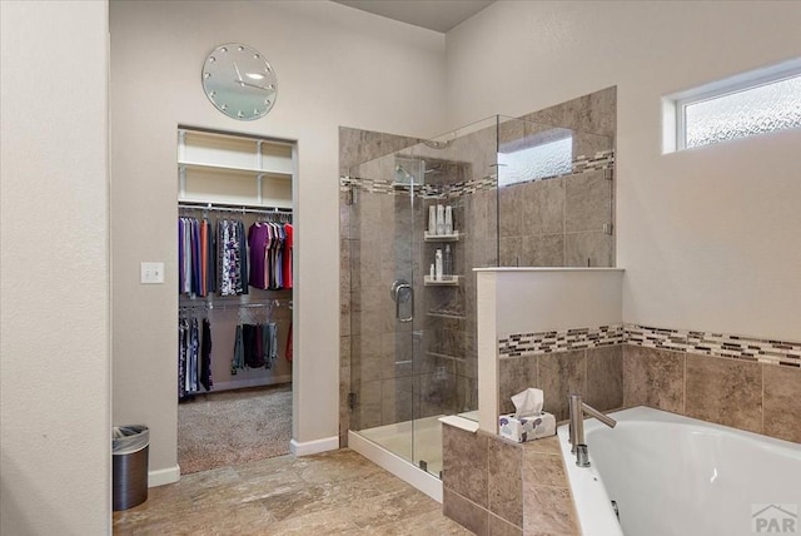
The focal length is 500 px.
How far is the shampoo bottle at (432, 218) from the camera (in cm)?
325.4
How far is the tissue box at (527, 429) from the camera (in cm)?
217.2
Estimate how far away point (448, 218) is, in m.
3.221
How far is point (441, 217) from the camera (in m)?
3.250
